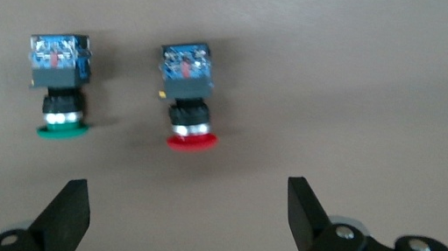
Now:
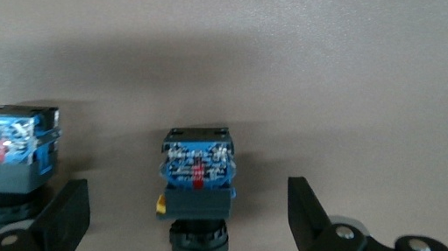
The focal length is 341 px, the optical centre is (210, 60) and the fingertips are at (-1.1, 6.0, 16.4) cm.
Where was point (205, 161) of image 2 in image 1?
[189, 58]
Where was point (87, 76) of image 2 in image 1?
[108, 12]
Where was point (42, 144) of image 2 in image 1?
[81, 56]
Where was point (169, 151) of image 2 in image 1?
[165, 53]
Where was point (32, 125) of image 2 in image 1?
[73, 42]
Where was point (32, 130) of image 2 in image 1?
[74, 45]
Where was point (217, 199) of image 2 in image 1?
[199, 84]
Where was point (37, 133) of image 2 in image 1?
[77, 48]
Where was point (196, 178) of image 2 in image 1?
[184, 70]
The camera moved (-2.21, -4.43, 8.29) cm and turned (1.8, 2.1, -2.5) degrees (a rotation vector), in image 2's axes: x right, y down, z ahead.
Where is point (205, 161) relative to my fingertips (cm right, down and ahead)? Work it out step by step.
Match in image 1: (189, 58)
Lens distortion: small
Without the rotation = (189, 58) rotated by (-1.8, -2.1, 2.5) degrees = (176, 68)
Disparity in y = 68 − 161 = -93 px
Pixels from centre = 68 − 60 = 8 px
Depth = (focal length × move down − pixels from centre × move ahead) ÷ disparity = (341 × (-4.43) − 8 × 8.29) ÷ (-93) = (-1510.63 − 66.32) ÷ (-93) = -1576.95 ÷ (-93) = 17.0 cm
Right of the camera = (x − centre x) × depth ÷ focal length = (205 − 210) × 17.0 ÷ 341 = -0.2 cm
Down from the camera = (y − centre y) × depth ÷ focal length = (161 − 60) × 17.0 ÷ 341 = 5.0 cm
Offset = (right, down, depth) − fingertips = (-0.2, 5.0, 17.0) − (-1.1, 6.0, 16.4) = (0.9, -1.0, 0.6) cm
Is that point where the fingertips would close? maybe
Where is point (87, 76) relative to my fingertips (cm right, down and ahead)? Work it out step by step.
Match in image 1: (108, 12)
Lens distortion: small
Without the rotation = (108, 12) rotated by (-1.8, -2.1, 2.5) degrees = (97, 18)
Disparity in y = 18 − 76 = -58 px
Pixels from centre = 18 − 60 = -42 px
Depth = (focal length × move down − pixels from centre × move ahead) ÷ disparity = (341 × (-4.43) − (-42) × 8.29) ÷ (-58) = (-1510.63 − (-348.18)) ÷ (-58) = -1162.45 ÷ (-58) = 20.0 cm
Right of the camera = (x − centre x) × depth ÷ focal length = (87 − 210) × 20.0 ÷ 341 = -7.2 cm
Down from the camera = (y − centre y) × depth ÷ focal length = (76 − 60) × 20.0 ÷ 341 = 0.9 cm
Offset = (right, down, depth) − fingertips = (-7.2, 0.9, 20.0) − (-1.1, 6.0, 16.4) = (-6.1, -5.1, 3.6) cm
Is that point where the fingertips would close? no
